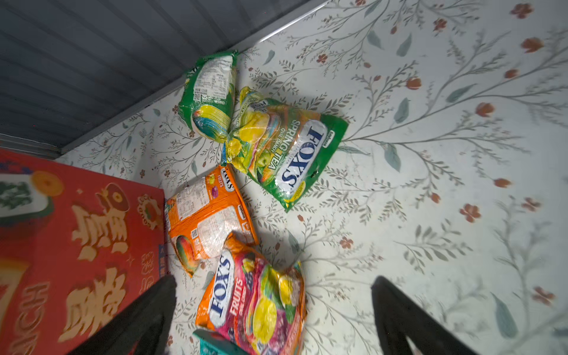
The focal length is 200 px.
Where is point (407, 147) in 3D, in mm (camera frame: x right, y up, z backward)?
(158, 30, -238)

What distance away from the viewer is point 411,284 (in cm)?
21.6

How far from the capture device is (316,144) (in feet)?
0.828

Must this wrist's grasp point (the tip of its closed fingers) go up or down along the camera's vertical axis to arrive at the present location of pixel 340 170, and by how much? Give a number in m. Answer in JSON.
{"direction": "up", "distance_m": 0.055}

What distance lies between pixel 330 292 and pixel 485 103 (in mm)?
264

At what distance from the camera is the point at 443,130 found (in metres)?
0.226

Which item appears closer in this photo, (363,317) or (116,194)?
(363,317)

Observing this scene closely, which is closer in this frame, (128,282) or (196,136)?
(128,282)

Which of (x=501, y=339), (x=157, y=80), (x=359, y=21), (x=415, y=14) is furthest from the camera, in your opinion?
(x=157, y=80)

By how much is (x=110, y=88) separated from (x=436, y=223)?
0.618 metres

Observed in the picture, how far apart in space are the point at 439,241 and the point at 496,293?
0.057 metres

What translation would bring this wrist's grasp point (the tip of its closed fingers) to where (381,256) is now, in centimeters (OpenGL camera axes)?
(12.4, -3.9, -13.7)

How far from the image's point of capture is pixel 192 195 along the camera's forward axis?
0.321m

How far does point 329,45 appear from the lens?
0.300 metres

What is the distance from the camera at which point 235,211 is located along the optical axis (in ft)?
0.972

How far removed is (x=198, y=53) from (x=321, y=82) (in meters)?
0.257

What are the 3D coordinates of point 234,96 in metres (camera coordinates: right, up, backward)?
(-0.069, 0.122, -0.335)

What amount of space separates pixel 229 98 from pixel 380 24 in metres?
0.240

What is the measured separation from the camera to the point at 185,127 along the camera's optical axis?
396 millimetres

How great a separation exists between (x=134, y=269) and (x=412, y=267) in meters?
0.352

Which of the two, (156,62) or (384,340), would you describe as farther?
(156,62)

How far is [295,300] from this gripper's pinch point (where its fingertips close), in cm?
15.8

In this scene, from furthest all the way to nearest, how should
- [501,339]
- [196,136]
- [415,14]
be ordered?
[196,136], [415,14], [501,339]

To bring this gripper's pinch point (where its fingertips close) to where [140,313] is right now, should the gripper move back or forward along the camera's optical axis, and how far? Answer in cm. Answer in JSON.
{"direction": "back", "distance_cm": 2.7}

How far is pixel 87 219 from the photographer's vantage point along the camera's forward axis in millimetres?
229

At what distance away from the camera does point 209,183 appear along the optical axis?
0.318 metres

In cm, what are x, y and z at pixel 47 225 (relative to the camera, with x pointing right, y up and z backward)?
(-22.2, -4.6, -19.3)
